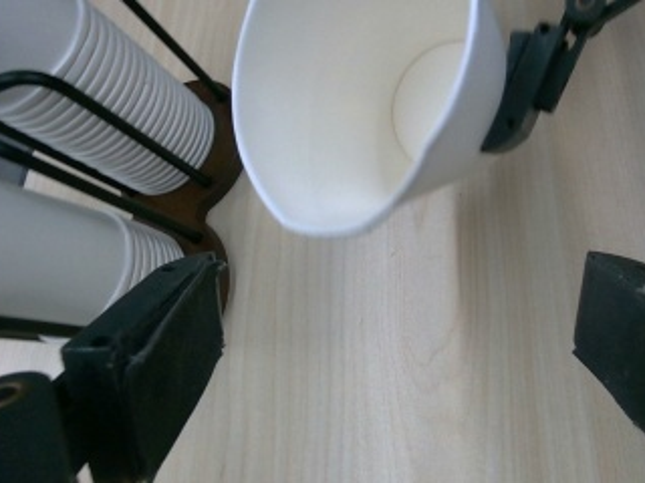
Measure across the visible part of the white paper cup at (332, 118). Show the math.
Actual span ≈ 7.8 cm
Endpoints: (232, 118), (492, 118)
Apparent span = 492 − 232 = 260 px
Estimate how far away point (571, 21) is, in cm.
12.4
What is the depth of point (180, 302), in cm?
7.7
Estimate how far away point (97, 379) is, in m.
0.060
